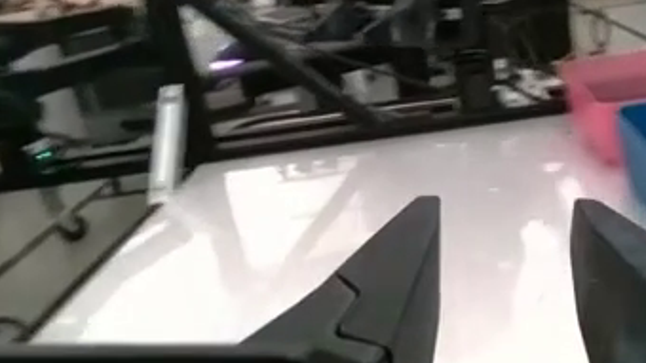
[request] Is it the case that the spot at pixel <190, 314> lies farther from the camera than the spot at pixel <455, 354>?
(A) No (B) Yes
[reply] B
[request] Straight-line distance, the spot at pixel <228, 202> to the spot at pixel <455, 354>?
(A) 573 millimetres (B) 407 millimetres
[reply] B
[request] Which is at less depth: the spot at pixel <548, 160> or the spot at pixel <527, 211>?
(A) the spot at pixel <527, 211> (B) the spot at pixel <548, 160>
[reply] A
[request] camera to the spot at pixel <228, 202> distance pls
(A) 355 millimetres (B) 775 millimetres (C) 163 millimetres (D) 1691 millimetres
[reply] B
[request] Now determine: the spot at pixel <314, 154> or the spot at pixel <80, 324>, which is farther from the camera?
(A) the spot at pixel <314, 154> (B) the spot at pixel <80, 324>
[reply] A
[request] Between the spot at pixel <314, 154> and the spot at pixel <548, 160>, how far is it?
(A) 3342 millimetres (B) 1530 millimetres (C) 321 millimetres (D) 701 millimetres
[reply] C
